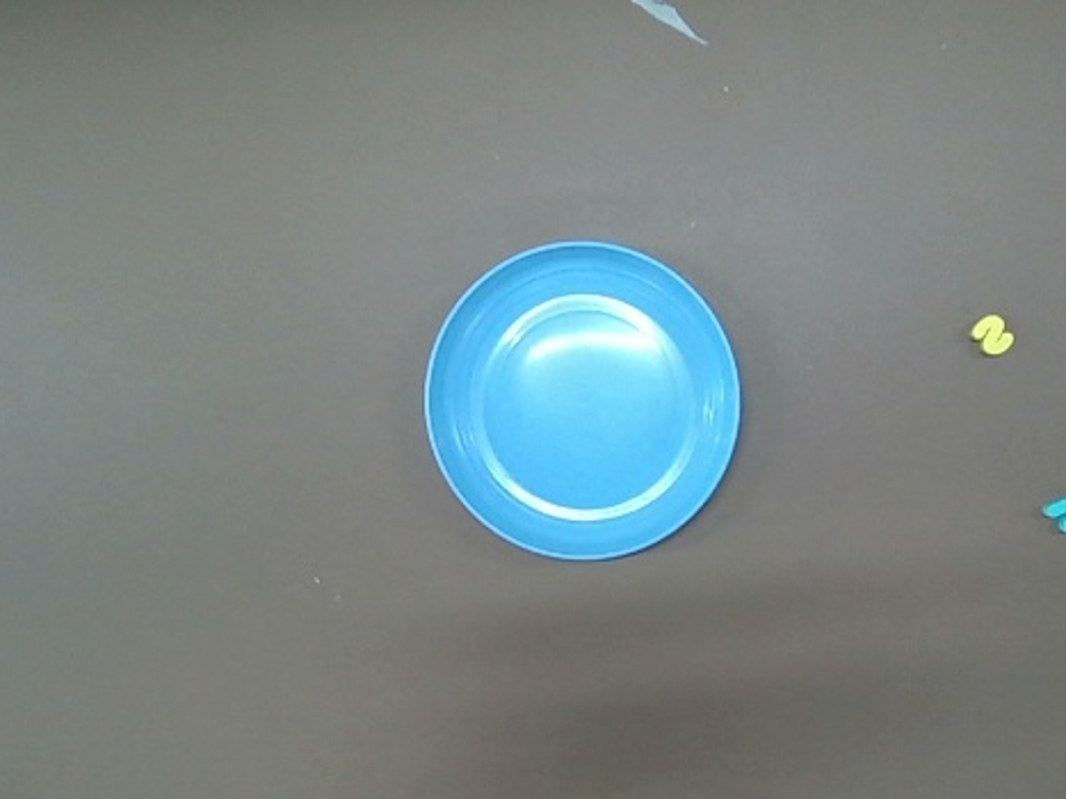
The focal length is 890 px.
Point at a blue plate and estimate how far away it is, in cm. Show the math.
Pixel: (580, 368)
Edge pixels: (582, 243), (582, 558)
Size in pixels = 558 − 243 = 315 px
Real size ≈ 19.7 cm
Depth = focal length × real size ÷ size in pixels = 890 × 19.7 ÷ 315 = 55.7 cm
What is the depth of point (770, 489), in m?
0.576
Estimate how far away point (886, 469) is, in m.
0.571
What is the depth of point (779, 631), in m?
0.586
